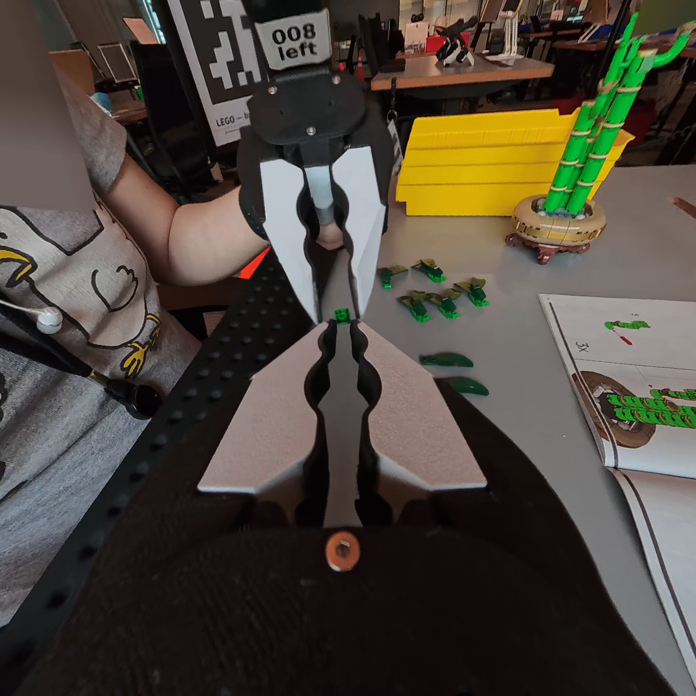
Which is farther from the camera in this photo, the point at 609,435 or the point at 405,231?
the point at 405,231

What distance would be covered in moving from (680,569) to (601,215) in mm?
343

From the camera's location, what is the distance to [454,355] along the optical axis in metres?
0.27

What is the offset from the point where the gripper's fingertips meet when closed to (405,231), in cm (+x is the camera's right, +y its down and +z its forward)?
(9.3, -17.0, 30.6)

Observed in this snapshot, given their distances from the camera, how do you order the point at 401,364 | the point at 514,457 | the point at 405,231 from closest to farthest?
the point at 514,457 < the point at 401,364 < the point at 405,231

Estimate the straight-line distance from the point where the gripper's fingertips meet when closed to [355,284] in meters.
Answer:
0.02

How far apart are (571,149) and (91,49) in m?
6.09

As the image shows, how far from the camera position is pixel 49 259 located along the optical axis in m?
0.21

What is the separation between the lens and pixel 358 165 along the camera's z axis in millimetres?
170

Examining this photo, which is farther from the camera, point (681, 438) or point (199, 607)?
point (681, 438)

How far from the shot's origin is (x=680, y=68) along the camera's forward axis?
1.99m

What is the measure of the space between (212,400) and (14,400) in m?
0.12

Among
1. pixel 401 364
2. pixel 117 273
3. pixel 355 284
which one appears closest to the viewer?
pixel 401 364

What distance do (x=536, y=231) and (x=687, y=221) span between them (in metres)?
0.27

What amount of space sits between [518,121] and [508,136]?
0.96 inches

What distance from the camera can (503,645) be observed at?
4.0 centimetres

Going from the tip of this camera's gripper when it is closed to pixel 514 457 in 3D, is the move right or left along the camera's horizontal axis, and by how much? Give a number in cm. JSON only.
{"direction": "right", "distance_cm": 4.2}

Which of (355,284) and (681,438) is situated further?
(681,438)

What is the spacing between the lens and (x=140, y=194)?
349 mm

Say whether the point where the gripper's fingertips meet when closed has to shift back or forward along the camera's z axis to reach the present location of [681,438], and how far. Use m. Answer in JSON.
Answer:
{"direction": "forward", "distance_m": 0.047}

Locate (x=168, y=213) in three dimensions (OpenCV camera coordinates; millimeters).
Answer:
(-232, -174, 377)

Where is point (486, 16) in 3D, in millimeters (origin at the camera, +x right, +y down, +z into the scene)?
(1897, -4531, 3995)

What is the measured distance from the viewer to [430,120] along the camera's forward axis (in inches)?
21.47

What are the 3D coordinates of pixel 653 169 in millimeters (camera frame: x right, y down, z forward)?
(580, -338, 554)

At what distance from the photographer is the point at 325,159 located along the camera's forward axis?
0.18 meters

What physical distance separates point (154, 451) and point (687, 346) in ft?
1.48

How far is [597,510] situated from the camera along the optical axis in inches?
7.17
